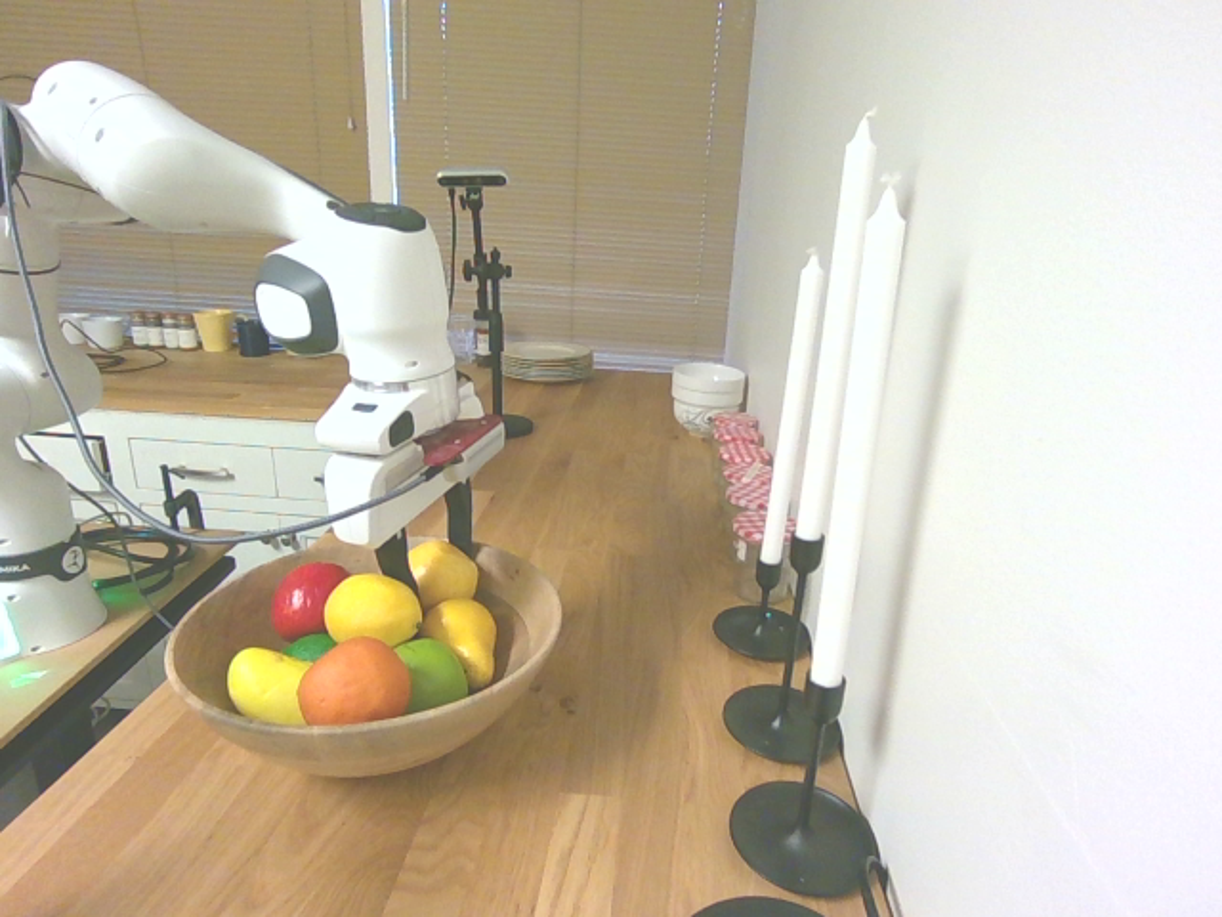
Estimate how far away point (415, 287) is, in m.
0.575
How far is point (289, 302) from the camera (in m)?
0.596
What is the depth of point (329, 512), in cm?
59.4
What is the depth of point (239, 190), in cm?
71.2
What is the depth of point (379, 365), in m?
0.592
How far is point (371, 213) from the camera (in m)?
0.561
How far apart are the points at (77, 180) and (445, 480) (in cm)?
49.9
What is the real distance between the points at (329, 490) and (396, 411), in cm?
8.1
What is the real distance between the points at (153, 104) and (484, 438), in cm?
42.6
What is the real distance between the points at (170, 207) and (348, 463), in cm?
33.0
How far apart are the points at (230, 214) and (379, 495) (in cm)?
34.5
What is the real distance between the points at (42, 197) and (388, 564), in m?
0.521
